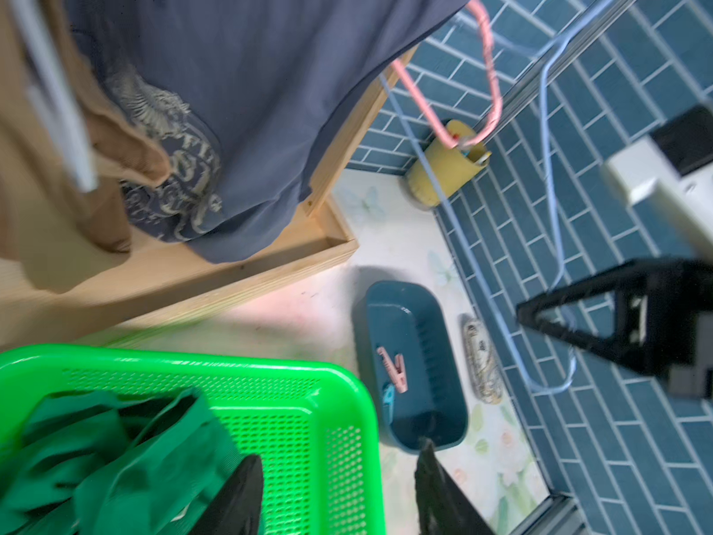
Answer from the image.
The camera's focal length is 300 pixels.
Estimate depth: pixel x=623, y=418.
The distance between the camera and pixel x=623, y=418 comes out to 55.4 centimeters.

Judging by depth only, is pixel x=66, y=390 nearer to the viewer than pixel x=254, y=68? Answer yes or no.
no

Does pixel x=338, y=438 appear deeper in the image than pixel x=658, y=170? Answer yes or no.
yes

